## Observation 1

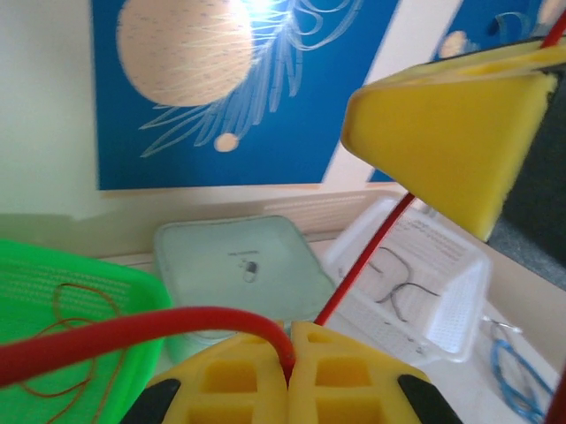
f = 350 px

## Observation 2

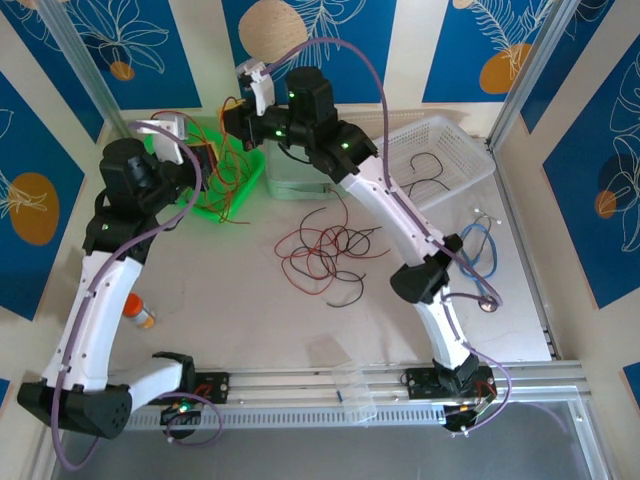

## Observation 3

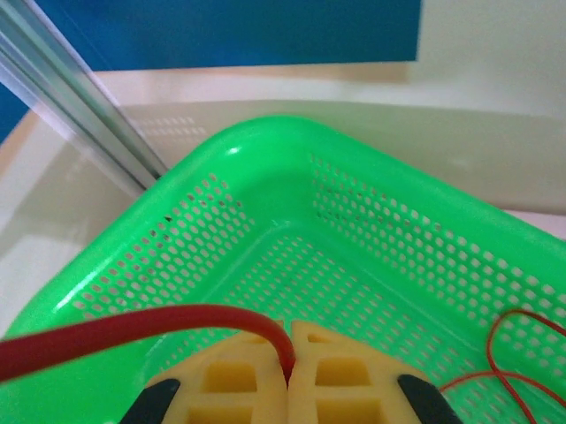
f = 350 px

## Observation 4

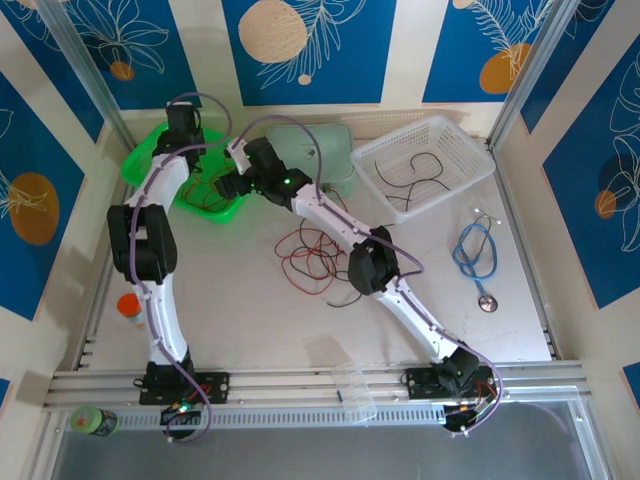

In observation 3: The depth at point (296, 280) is 27.8 cm.
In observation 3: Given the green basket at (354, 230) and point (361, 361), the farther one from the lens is the green basket at (354, 230).
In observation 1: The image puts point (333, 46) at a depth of 52.9 cm.
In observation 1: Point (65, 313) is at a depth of 47.8 cm.
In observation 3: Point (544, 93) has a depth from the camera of 19.8 cm.
